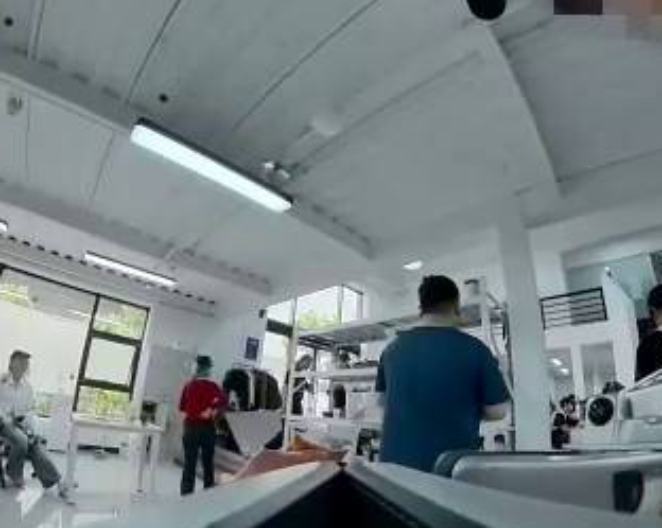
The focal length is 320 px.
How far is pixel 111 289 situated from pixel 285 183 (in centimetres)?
417.9

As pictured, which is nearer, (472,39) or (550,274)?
(472,39)

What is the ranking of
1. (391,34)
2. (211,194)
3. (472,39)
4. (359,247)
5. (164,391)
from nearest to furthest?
(472,39), (391,34), (211,194), (359,247), (164,391)

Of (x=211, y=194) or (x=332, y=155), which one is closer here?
(x=332, y=155)

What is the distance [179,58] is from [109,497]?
12.133 ft

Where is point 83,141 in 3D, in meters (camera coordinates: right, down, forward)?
(-2.014, -1.059, 2.215)

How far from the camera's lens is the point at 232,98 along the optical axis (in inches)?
76.59

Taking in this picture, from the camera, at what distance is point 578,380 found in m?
5.91

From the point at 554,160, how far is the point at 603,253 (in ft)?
22.70

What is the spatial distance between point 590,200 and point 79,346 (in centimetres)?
680.3

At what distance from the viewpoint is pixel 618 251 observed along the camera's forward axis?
6459mm

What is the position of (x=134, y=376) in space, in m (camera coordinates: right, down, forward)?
(-3.430, 1.882, 4.836)

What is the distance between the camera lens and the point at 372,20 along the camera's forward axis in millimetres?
1457

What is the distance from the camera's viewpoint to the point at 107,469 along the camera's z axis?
3032 mm

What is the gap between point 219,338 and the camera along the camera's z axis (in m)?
5.97

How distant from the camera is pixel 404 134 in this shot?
7.071 ft

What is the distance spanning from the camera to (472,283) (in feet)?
6.85

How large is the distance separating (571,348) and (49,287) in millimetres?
10567

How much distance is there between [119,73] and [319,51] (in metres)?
1.26

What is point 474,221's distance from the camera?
274.0 centimetres

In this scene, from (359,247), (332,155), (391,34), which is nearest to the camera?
(391,34)

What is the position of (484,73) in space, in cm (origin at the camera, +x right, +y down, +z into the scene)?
(87.2, -112.4, 163.2)

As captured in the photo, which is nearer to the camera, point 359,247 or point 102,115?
point 102,115
